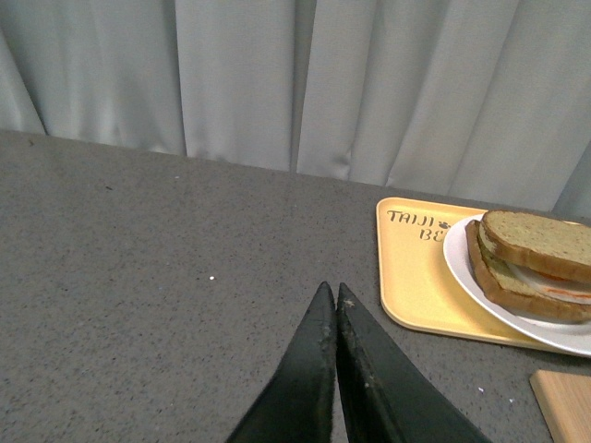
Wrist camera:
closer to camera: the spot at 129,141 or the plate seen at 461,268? The plate seen at 461,268.
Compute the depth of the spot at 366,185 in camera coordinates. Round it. 58 centimeters.
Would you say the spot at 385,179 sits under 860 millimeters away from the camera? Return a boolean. True
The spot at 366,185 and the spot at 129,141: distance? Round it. 39 centimeters.
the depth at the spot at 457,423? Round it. 6 centimeters.
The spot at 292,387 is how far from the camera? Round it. 6 centimeters.
